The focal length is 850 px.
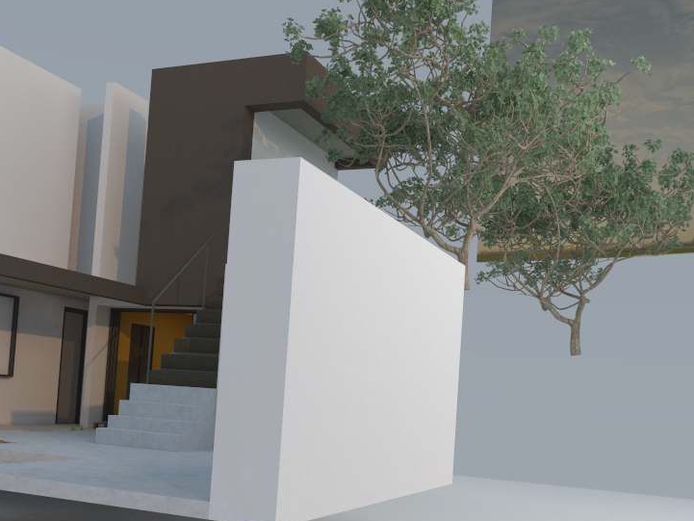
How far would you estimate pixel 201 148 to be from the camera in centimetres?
1329

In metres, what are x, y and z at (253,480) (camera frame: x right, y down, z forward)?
(-0.59, 1.39, 5.26)

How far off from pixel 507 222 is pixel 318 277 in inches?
462

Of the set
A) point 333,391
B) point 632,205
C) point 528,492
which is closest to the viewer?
point 333,391

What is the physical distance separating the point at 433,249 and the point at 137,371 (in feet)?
27.5

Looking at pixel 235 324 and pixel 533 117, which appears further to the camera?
pixel 533 117

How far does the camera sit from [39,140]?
14018 millimetres

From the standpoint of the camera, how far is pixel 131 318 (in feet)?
48.6

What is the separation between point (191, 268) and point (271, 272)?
778 cm

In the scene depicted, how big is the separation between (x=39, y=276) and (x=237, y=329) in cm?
661

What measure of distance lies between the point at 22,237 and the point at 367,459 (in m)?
8.99

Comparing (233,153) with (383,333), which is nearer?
(383,333)

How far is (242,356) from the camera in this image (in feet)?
17.9

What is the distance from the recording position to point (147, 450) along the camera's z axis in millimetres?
9196

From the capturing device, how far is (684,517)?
42.2 ft

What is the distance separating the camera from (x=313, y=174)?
570cm

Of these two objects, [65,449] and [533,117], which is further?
[533,117]

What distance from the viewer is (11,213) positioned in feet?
43.8

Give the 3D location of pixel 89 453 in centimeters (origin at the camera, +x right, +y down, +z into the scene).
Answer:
(-260, 193, 831)

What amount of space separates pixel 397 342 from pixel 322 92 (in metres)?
5.76

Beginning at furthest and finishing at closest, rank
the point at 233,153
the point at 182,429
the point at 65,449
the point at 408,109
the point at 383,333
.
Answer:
the point at 233,153 > the point at 408,109 > the point at 182,429 > the point at 65,449 > the point at 383,333

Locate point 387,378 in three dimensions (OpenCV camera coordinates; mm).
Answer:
(339, 987, 7056)

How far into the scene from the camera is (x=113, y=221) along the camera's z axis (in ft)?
47.3
